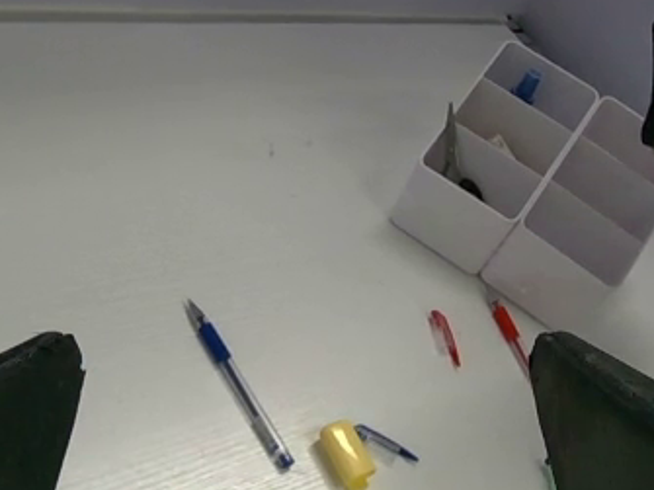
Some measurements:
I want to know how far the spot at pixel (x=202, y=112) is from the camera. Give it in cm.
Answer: Roughly 67.7 cm from the viewpoint.
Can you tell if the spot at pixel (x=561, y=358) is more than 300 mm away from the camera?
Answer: Nope
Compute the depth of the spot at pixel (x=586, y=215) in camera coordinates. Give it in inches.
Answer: Roughly 24.4 in from the viewpoint.
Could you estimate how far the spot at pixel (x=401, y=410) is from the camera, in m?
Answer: Estimated at 0.533 m.
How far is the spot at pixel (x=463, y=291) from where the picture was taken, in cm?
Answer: 63.9 cm, roughly.
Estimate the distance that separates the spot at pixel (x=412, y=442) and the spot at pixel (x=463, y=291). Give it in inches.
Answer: I get 6.4 in.
